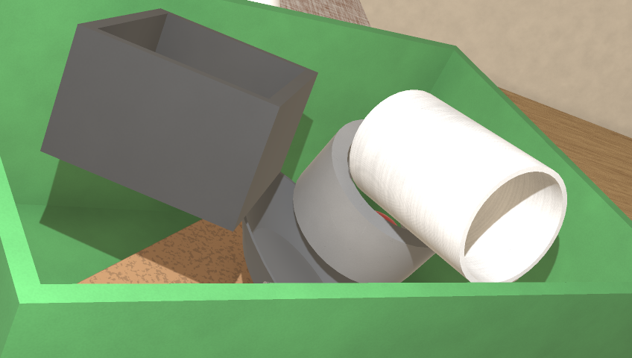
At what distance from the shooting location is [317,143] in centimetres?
65.1

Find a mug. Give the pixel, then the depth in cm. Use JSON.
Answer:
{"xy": [452, 182], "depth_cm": 44.9}

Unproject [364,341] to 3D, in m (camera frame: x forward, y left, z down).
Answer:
(0.369, -0.020, 0.068)

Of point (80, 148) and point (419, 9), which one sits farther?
point (419, 9)

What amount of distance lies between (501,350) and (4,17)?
31.6 centimetres

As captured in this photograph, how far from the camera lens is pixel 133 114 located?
405 millimetres

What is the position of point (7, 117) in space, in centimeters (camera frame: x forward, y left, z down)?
(52.2, 18.2, -3.6)

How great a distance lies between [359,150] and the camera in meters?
0.507

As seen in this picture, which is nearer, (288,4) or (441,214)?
(441,214)

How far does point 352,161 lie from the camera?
51.5 cm

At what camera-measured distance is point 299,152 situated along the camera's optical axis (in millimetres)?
649

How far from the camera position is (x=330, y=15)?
1120 millimetres

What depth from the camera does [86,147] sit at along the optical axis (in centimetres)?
41.2

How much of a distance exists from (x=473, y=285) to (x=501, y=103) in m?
0.248

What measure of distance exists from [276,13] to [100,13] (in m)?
0.113

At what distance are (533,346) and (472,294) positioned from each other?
0.255 ft

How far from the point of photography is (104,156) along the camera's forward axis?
0.412 m

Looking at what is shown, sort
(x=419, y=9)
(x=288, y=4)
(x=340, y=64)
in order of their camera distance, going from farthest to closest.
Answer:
(x=419, y=9) → (x=288, y=4) → (x=340, y=64)
